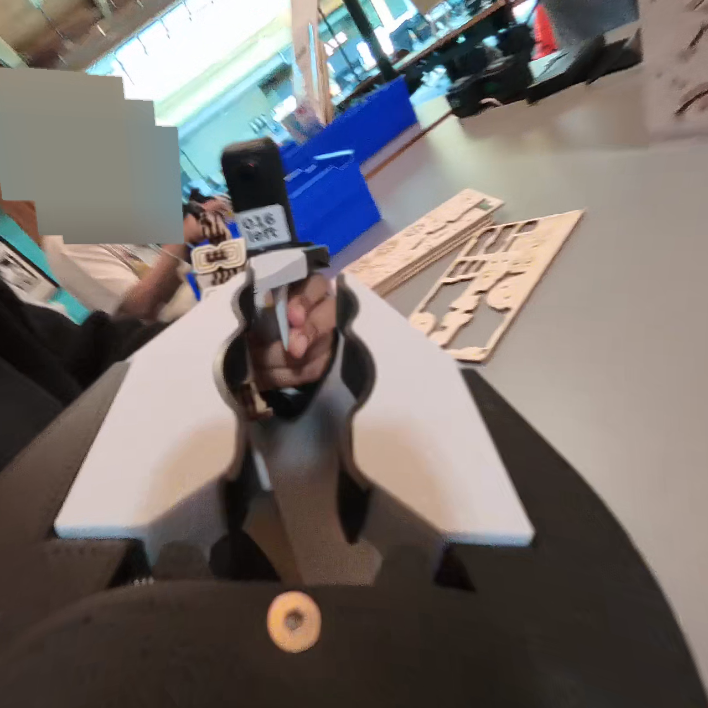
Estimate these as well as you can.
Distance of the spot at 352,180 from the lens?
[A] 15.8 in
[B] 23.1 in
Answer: [B] 23.1 in
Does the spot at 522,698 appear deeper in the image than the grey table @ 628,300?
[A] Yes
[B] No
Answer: [B] No
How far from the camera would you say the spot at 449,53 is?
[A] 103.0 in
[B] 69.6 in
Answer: [A] 103.0 in
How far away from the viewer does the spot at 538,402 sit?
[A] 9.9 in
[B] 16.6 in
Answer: [A] 9.9 in
